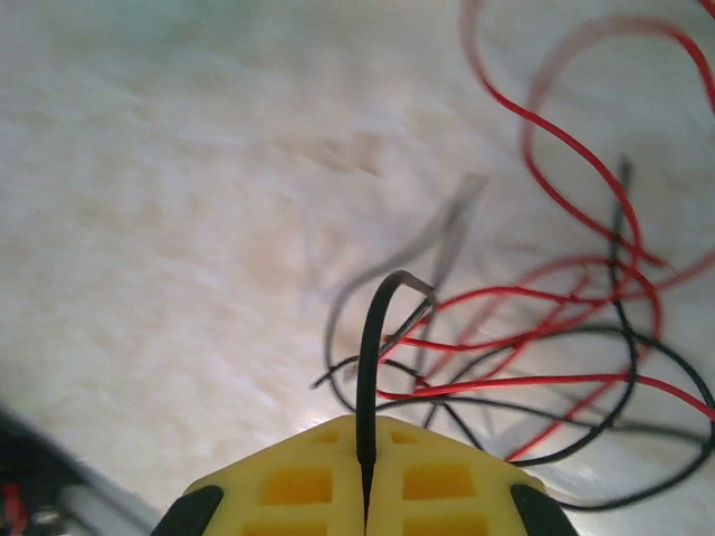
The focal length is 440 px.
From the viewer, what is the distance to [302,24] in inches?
11.75

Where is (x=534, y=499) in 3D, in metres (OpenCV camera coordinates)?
(0.024, 0.031, 0.060)

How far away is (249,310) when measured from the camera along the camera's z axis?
0.29 meters

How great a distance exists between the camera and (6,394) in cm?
40.3

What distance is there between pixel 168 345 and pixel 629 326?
0.29 meters

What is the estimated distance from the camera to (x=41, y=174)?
1.350ft

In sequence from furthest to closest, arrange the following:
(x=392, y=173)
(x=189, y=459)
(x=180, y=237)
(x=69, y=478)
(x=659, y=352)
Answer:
(x=69, y=478), (x=180, y=237), (x=189, y=459), (x=392, y=173), (x=659, y=352)

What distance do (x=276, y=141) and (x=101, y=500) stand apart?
0.31 meters

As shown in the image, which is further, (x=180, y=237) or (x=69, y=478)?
(x=69, y=478)

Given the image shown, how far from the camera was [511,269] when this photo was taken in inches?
8.95

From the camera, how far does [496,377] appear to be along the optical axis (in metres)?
0.23

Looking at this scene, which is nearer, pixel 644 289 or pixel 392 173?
pixel 644 289

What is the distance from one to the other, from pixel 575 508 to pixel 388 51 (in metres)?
0.27

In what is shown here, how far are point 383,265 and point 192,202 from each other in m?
0.16

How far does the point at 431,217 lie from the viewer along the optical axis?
24.8 cm

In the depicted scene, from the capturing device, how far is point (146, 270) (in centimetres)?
34.0

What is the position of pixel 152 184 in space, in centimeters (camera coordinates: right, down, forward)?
(-16.2, -7.0, 34.6)

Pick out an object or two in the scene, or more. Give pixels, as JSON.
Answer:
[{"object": "black wire", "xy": [365, 370]}]
